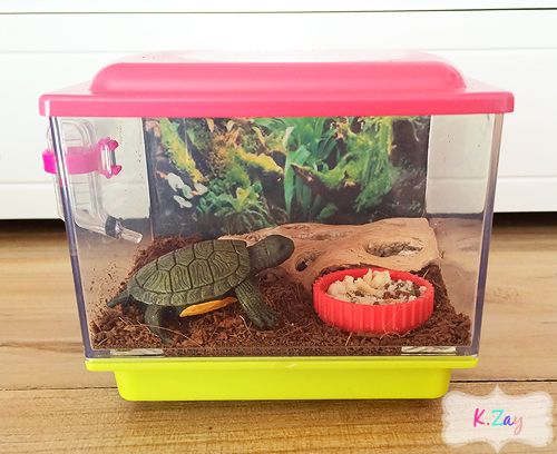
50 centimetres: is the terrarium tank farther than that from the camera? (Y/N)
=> N
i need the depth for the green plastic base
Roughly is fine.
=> 25 centimetres
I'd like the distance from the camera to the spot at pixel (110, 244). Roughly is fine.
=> 26 centimetres
